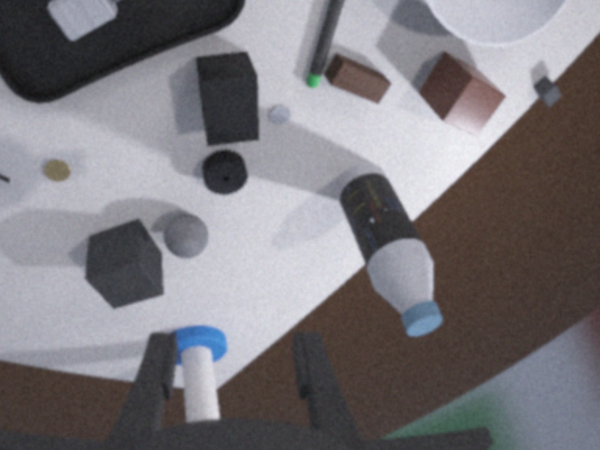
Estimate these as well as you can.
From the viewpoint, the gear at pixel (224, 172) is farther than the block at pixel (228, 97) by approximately 3.0 inches.
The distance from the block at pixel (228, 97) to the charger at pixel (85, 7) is 4.4 inches.
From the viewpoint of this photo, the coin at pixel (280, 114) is 13.7 inches away.
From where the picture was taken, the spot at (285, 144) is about 14.7 inches away.
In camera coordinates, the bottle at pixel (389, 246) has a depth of 13.6 inches.
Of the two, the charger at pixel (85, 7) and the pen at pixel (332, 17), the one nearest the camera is the charger.
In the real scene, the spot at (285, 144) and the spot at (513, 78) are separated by 9.1 inches, point to point.
